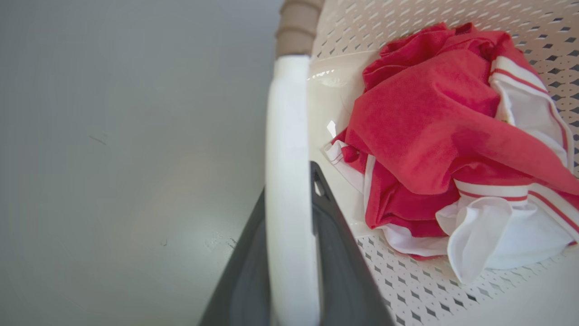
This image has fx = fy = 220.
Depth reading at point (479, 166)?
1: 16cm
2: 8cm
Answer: 1
